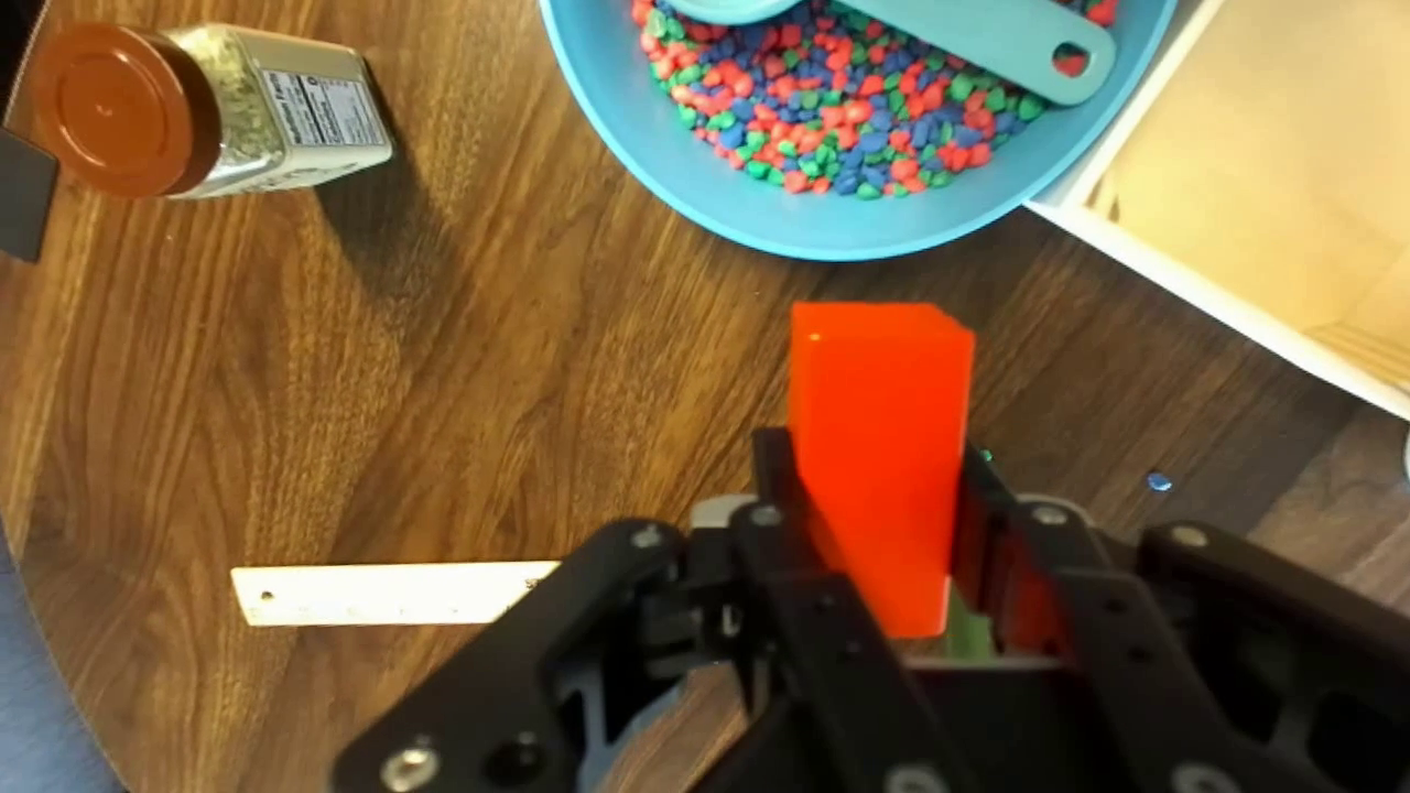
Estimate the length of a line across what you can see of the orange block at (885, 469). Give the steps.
Real size ≈ 3.0 cm
Edge pixels: (798, 466), (959, 472)
Size in pixels = √((959 − 798)² + (472 − 466)²) = 161 px
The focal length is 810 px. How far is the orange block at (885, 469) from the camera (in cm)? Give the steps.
Depth = focal length × real size ÷ size in pixels = 810 × 3.0 ÷ 161 = 15.1 cm
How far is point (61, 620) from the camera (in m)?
0.411
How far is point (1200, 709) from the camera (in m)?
0.078
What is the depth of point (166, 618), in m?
0.402
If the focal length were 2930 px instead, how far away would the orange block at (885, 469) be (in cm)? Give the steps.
Depth = focal length × real size ÷ size in pixels = 2930 × 3.0 ÷ 161 = 54.6 cm
